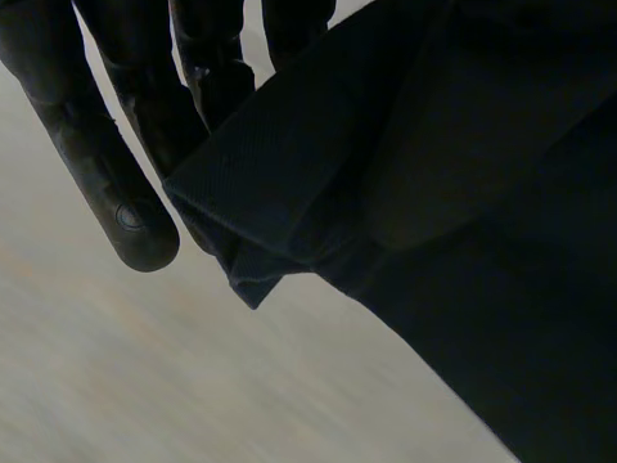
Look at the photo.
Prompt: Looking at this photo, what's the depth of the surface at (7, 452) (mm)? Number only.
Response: 523

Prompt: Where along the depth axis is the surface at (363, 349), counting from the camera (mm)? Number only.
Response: 569

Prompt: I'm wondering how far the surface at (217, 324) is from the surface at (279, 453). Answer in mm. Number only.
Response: 159

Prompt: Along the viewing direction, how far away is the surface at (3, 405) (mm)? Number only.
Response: 528

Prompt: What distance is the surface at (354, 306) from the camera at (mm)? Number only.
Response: 574

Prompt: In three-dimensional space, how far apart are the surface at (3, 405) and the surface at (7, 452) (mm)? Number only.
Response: 51

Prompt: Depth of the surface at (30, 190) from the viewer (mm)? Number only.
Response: 560

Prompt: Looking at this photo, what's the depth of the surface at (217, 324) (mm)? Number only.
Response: 559

